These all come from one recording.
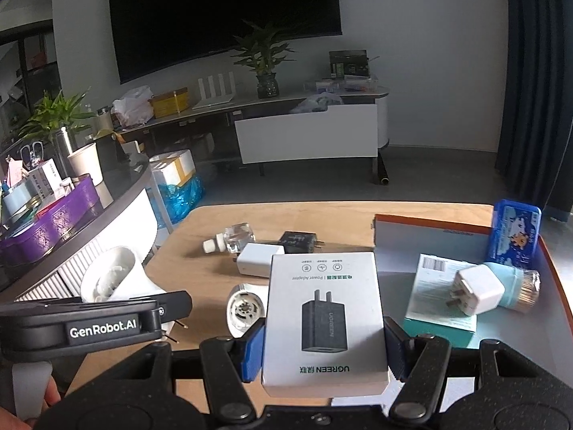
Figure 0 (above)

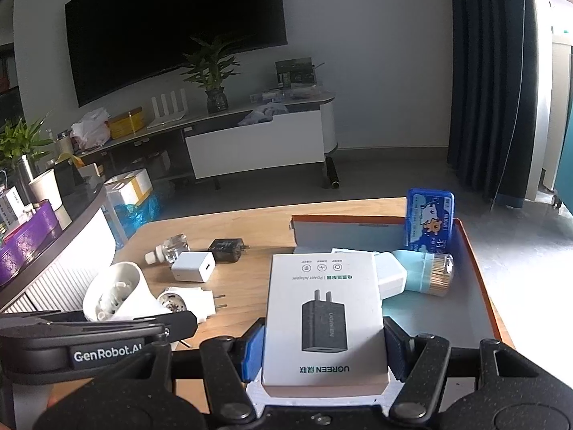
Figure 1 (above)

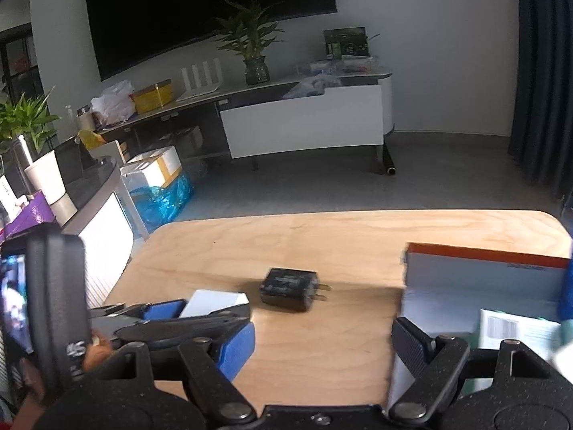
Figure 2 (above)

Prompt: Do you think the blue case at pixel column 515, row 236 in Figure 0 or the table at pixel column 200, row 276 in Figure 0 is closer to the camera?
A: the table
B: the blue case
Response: B

